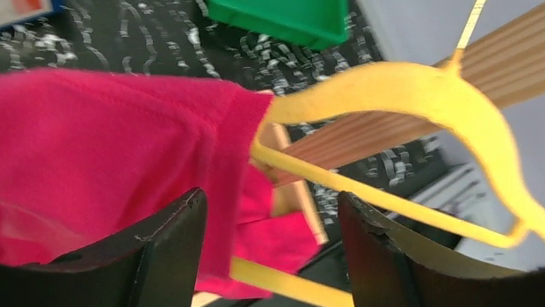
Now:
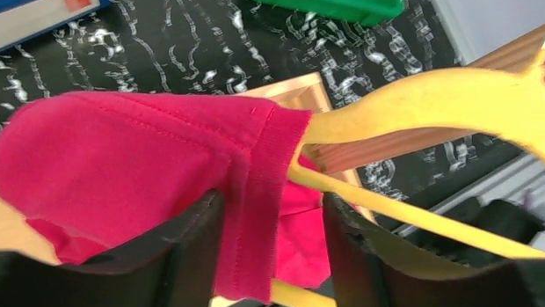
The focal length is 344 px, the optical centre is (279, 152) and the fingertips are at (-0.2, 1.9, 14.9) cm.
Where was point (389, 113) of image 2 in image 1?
[341, 98]
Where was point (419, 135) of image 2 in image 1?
[364, 143]
